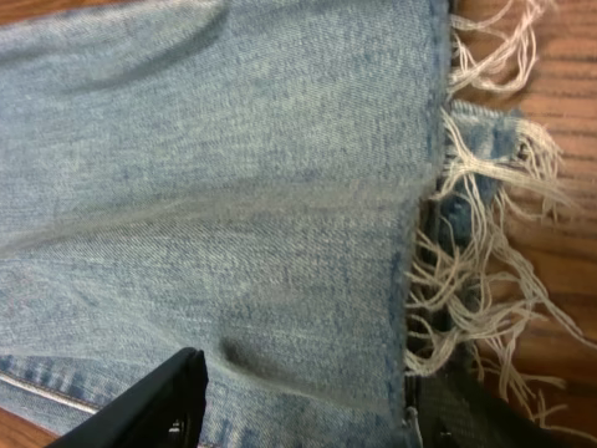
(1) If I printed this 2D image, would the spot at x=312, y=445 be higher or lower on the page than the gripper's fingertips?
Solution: lower
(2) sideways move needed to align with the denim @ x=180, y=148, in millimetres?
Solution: left 44 mm
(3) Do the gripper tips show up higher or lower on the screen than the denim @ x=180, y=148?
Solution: lower
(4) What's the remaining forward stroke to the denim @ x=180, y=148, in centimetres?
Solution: 6.2 cm
